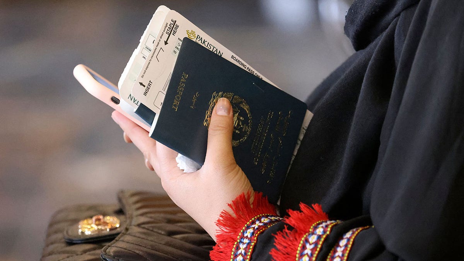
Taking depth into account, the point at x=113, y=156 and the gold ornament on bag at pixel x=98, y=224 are 8.9 inches apart.
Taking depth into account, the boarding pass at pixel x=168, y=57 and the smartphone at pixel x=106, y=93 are 3.2 inches apart.
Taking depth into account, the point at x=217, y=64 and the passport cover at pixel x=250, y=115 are 2.2 inches apart.
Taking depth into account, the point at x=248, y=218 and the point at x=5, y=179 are 17.2 inches apart.
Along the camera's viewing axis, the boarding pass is 20.7 inches out.
